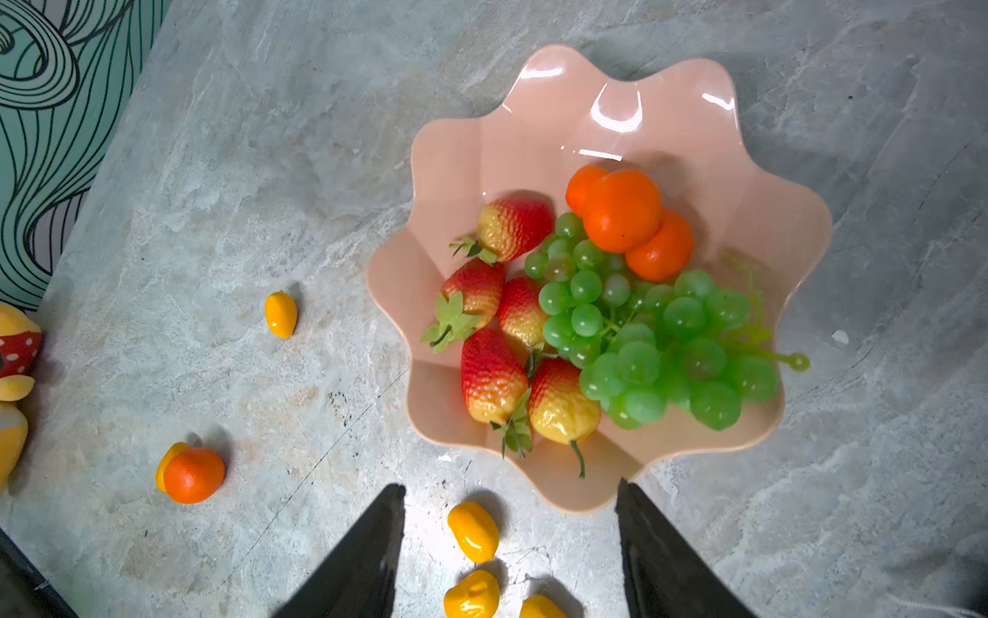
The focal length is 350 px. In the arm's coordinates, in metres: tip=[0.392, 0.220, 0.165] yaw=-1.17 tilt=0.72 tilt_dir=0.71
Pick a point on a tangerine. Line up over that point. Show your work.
Tangerine: at (622, 207)
Going straight down, the gripper lands at: (552, 443)
Gap right in the picture ≈ 0.043 m
Gap up in the picture ≈ 0.119 m
Picture right, in the arm's axes = (cos(yaw), sin(yaw)) = (cos(-1.17), sin(-1.17)) = (0.390, -0.921)
Picture up, in the arm's axes = (-sin(yaw), cos(yaw)) = (0.921, 0.390)
Move = gap right × picture right + gap up × picture up = 0.043 × (0.390, -0.921) + 0.119 × (0.921, 0.390) = (0.126, 0.007) m
Target = tip + move = (0.392, 0.220) + (0.126, 0.007) = (0.518, 0.227) m
Length of the move = √(0.126² + 0.007²) = 0.126 m
Lined up to begin with (within 0.02 m)? 0.126 ≥ 0.02, so no
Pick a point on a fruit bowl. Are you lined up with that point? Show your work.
Fruit bowl: at (571, 119)
Going straight down, the gripper lands at: (552, 443)
Gap right in the picture ≈ 0.016 m
Gap up in the picture ≈ 0.201 m
Picture right, in the arm's axes = (cos(yaw), sin(yaw)) = (cos(-1.17), sin(-1.17)) = (0.390, -0.921)
Picture up, in the arm's axes = (-sin(yaw), cos(yaw)) = (0.921, 0.390)
Move = gap right × picture right + gap up × picture up = 0.016 × (0.390, -0.921) + 0.201 × (0.921, 0.390) = (0.191, 0.064) m
Target = tip + move = (0.392, 0.220) + (0.191, 0.064) = (0.583, 0.284) m
Length of the move = √(0.191² + 0.064²) = 0.201 m
Lined up (within 0.02 m)? 0.201 ≥ 0.02, so no
